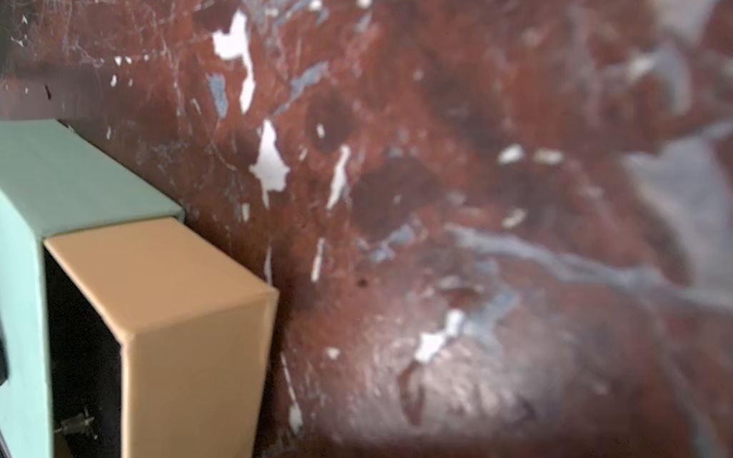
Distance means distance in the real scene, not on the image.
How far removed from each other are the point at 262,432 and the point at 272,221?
4.4 centimetres

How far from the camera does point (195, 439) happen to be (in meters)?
0.084

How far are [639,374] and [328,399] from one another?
0.047m

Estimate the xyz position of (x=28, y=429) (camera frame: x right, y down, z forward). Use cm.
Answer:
(-8.9, 5.1, 10.9)

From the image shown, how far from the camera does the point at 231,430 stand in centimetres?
9.1

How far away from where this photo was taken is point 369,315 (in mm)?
81

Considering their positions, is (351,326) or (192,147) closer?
(351,326)

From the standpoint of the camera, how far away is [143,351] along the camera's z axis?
0.224 ft

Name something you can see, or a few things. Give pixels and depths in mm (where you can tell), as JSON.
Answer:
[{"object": "earrings", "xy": [78, 424]}, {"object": "tan drawer", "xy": [185, 339], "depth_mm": 75}]

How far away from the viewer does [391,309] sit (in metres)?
0.079

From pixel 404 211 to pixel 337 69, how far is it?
0.92 inches

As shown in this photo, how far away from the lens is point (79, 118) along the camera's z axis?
142mm

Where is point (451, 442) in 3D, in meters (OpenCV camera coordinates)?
(0.011, 0.029, 0.076)

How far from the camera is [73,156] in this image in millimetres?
124

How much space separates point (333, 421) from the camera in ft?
0.292

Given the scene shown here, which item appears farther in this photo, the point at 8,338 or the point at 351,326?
the point at 8,338

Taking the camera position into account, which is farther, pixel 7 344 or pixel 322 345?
pixel 7 344
